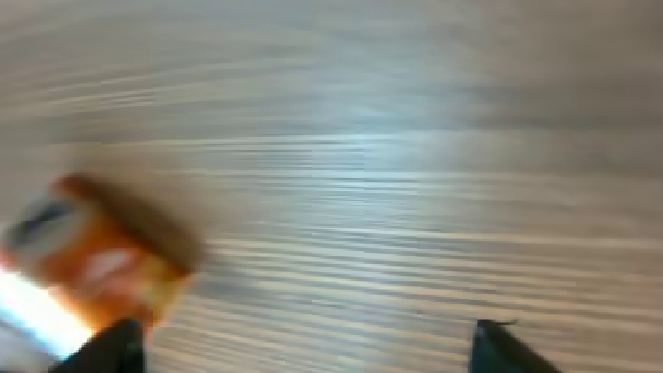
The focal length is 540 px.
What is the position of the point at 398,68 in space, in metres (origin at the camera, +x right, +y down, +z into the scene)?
(0.016, -0.029, 0.129)

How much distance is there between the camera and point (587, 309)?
0.156 metres

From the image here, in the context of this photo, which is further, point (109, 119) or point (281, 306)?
point (281, 306)

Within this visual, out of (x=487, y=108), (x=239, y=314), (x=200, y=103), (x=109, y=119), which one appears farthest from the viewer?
(x=239, y=314)

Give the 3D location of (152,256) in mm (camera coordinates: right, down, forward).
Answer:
(-77, 30, 229)

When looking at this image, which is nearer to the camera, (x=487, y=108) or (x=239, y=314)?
(x=487, y=108)

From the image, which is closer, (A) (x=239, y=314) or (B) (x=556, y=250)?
(B) (x=556, y=250)

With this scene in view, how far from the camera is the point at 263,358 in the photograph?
10.27 inches

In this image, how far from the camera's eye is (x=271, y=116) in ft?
0.513

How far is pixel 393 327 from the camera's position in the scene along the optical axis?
20.0cm

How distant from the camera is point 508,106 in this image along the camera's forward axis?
4.91 inches

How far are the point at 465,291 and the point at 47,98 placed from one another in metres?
0.167

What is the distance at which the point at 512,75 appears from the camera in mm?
119

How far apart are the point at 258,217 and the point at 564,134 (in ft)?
0.349

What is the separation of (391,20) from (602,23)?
43 mm

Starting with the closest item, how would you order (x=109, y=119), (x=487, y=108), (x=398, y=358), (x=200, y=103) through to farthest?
(x=487, y=108) < (x=200, y=103) < (x=109, y=119) < (x=398, y=358)

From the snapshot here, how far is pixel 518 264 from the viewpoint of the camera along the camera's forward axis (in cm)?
15.5

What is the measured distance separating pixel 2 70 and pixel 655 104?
21.4 centimetres

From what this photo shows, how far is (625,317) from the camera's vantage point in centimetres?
15.2

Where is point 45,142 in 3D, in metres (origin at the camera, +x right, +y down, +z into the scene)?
(-0.120, -0.018, 0.218)

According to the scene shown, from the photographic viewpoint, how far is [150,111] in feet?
0.582

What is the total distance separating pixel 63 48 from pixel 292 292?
0.402 ft

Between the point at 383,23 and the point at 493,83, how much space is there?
0.094 feet
